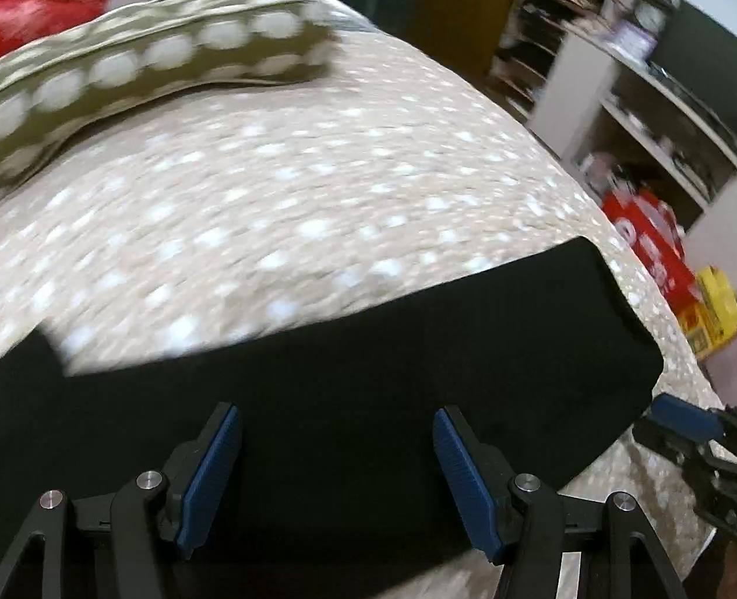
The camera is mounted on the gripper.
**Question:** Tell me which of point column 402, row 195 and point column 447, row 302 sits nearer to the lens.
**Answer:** Point column 447, row 302, I think.

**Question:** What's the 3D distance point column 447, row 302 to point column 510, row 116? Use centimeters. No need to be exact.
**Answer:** roughly 33 centimeters

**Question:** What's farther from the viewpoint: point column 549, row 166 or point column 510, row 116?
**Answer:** Looks like point column 510, row 116.

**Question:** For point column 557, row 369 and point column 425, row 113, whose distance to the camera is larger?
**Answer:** Point column 425, row 113 is deeper.

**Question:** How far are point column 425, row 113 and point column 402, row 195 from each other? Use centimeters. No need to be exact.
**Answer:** Roughly 14 centimeters.

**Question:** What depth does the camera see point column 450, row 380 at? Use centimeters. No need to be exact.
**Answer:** 15 centimeters, roughly.

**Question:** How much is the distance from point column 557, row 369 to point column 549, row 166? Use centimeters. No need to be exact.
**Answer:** That's roughly 24 centimeters.

